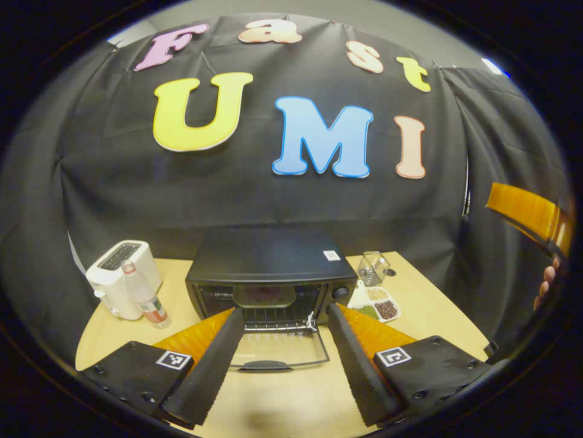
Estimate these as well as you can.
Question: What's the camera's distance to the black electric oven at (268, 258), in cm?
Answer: Roughly 39.6 cm.

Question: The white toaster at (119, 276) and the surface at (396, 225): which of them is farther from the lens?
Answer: Probably the surface at (396, 225).

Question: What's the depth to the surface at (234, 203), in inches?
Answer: It's roughly 23.8 in from the lens.

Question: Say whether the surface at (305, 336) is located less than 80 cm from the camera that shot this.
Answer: yep

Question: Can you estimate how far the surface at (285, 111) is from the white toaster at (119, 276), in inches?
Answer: Roughly 27.4 in in a straight line.

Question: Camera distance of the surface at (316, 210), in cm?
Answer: Roughly 66.4 cm from the viewpoint.

